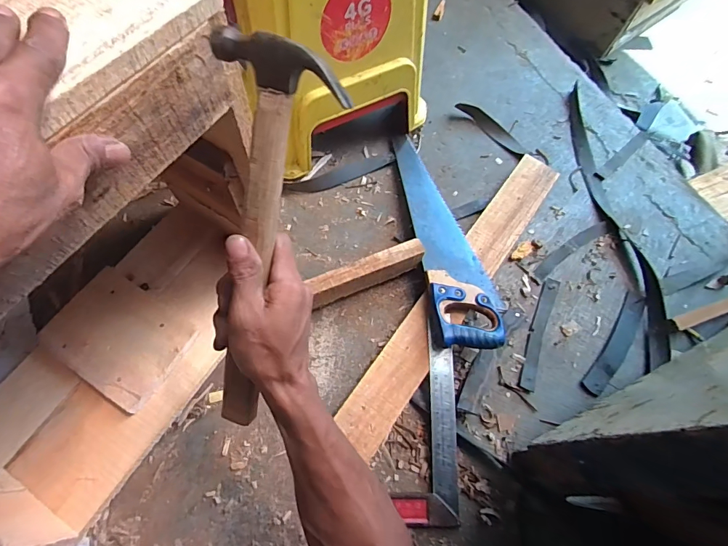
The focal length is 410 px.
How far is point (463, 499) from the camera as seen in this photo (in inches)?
23.21

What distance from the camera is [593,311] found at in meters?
0.69

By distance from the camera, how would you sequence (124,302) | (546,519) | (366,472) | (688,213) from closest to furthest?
(366,472) → (546,519) → (124,302) → (688,213)

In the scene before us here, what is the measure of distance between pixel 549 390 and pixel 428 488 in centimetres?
24.4

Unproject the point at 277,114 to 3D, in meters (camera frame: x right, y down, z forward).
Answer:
(-0.060, -0.110, 0.282)

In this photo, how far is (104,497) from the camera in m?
0.55

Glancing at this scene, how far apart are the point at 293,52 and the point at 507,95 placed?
0.75 meters

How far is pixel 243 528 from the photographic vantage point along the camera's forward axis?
0.57 m

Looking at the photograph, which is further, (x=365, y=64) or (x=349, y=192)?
(x=349, y=192)

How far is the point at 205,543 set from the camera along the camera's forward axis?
21.93 inches

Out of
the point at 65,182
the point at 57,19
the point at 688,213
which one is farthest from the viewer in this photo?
the point at 688,213

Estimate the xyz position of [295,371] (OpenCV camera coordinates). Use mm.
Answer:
(-55, 79, 327)

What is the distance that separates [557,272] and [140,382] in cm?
69.2

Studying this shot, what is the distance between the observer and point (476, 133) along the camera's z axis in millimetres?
831

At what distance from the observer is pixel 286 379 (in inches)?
12.75

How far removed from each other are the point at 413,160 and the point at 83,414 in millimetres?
681

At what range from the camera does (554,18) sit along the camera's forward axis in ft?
3.51

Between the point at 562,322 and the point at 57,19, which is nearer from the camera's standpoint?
the point at 57,19

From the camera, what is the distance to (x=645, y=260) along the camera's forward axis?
27.56 inches

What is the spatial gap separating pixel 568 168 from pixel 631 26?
22.31 inches

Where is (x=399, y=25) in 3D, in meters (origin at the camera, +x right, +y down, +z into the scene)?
(0.056, -0.385, 0.632)

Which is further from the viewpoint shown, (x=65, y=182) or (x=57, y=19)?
(x=57, y=19)

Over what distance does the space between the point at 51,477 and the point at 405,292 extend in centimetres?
56.9
